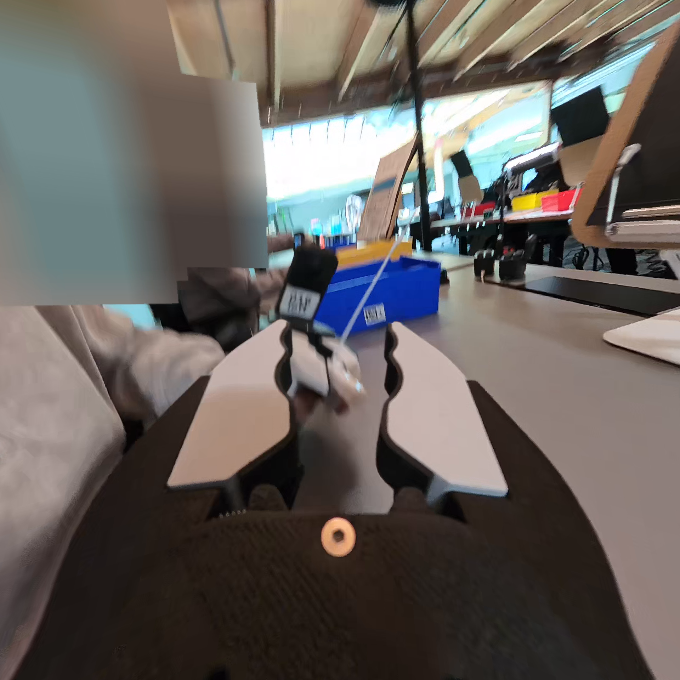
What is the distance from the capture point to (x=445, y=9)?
4.004 meters

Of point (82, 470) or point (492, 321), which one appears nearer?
point (82, 470)

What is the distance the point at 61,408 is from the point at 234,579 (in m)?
0.257

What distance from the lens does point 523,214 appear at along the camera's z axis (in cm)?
213.7

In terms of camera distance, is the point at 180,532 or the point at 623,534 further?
the point at 623,534

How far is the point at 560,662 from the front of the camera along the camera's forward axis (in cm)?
3.8

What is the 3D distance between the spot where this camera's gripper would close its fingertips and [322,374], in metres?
0.055

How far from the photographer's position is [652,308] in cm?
42.4

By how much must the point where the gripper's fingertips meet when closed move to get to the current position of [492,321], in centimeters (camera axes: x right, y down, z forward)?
(26.5, -2.6, 34.8)

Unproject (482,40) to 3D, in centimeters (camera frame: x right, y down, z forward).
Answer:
(241.2, -507.4, 484.0)

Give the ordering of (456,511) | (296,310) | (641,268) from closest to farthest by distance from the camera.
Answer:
(456,511), (296,310), (641,268)

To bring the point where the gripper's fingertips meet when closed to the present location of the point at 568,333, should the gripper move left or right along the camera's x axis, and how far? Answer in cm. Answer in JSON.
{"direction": "right", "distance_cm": 32.5}

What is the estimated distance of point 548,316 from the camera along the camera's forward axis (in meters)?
0.468

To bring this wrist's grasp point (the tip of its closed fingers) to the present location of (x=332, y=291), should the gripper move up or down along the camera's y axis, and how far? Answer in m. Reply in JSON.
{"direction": "up", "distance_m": 0.081}

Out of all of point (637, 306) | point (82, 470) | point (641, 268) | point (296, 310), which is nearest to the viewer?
point (82, 470)

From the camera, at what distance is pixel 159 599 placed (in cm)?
4.3

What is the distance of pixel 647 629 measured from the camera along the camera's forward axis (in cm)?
13.7

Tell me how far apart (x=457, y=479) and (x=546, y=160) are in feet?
8.340

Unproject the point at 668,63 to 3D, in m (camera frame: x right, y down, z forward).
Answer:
(0.343, -0.289, 0.298)

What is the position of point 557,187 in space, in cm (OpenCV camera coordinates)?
(183.8, -128.5, 240.9)

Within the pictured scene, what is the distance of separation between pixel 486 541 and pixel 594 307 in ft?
1.877

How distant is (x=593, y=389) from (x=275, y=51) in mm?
5231

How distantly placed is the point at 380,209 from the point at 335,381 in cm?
133.1

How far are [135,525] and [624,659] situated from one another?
8.3cm

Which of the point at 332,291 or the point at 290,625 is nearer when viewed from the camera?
the point at 290,625

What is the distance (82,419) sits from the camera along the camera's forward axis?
22.4 centimetres

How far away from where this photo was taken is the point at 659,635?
0.442ft
